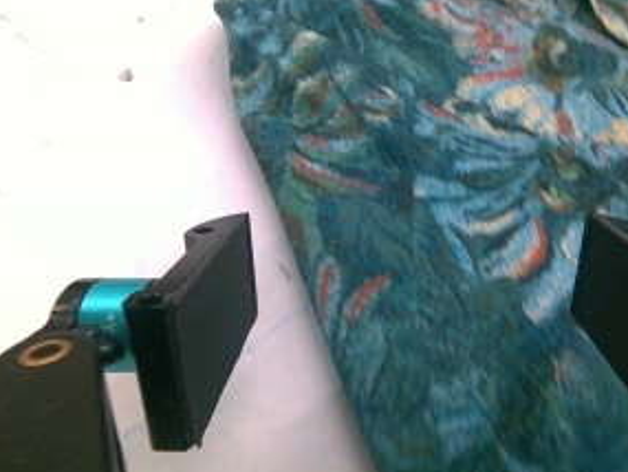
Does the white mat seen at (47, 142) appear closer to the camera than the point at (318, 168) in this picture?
No
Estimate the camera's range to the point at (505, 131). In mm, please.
158 millimeters
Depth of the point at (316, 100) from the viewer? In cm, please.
15.4 centimeters
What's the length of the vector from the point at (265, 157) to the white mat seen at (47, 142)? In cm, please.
7.5 centimeters
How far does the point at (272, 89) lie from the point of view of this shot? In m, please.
0.161 meters
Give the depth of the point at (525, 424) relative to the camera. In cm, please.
10.4 centimeters
